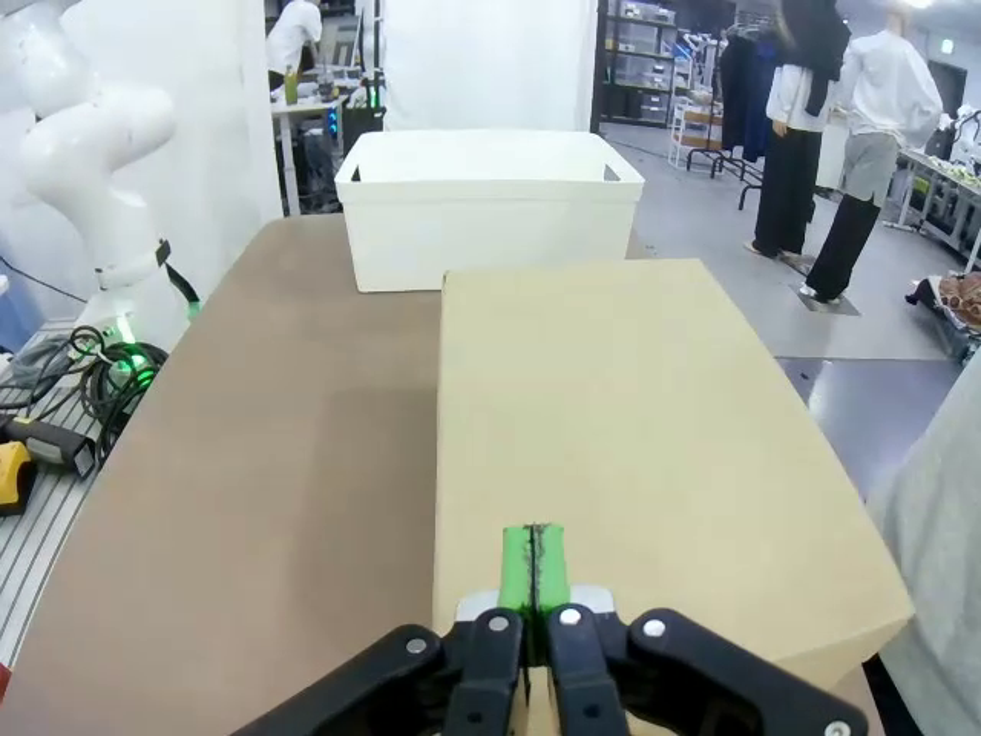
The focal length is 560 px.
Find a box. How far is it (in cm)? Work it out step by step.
Location: (437, 200)
Edge pixels: (345, 213), (636, 201)
Size in the image = sqrt((636 - 345)^2 + (213 - 201)^2) = 291 px
Actual size: about 32.8 cm
Distance from the camera = focal length * actual size / size in the image = 560 * 32.8 / 291 = 63.1 cm
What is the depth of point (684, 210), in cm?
338.6
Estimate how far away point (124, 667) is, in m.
0.265
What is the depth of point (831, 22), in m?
1.644
